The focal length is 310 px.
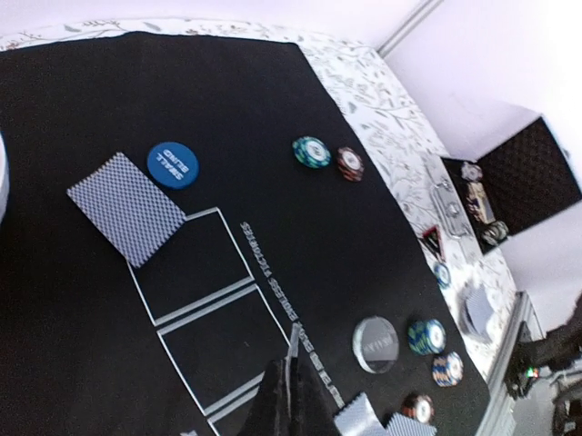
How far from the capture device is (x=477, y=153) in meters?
0.64

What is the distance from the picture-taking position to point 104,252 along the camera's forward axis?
0.20m

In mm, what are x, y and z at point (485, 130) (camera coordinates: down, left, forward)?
(-197, -462, 610)

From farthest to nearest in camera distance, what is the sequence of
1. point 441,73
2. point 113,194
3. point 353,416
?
point 441,73
point 353,416
point 113,194

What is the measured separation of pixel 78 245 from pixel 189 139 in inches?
5.78

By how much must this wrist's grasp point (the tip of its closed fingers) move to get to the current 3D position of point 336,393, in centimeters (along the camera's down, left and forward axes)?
(11.6, -4.4, 16.0)

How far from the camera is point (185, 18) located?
1.204 ft

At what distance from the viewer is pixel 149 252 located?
0.22 m

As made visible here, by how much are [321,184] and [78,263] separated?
26.5 cm

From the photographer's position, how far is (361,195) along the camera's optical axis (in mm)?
390

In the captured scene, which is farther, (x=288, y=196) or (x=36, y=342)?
(x=288, y=196)

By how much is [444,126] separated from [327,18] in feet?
1.27

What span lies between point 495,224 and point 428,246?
10.49 inches

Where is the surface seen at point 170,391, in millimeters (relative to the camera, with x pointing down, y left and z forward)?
(128, 85, 188)

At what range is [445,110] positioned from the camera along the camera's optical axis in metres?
0.67

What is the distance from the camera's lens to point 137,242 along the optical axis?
219 mm

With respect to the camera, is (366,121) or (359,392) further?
(366,121)

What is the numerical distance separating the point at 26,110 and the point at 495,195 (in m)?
0.81

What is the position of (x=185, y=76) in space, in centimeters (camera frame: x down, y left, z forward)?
(-15.8, 11.8, 31.8)

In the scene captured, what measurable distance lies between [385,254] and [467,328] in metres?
0.20

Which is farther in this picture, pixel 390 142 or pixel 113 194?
pixel 390 142

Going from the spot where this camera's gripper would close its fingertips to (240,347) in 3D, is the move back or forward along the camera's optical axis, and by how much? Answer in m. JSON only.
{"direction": "forward", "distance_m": 0.138}

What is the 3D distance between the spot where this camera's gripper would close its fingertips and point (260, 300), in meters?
0.17

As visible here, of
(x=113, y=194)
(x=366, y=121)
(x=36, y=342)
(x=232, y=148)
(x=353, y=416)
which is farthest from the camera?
(x=366, y=121)

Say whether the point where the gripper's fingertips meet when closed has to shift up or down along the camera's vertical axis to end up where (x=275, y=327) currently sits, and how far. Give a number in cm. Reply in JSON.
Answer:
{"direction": "down", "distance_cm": 4.6}

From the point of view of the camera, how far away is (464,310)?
1.327 feet

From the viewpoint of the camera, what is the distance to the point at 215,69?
0.35 metres
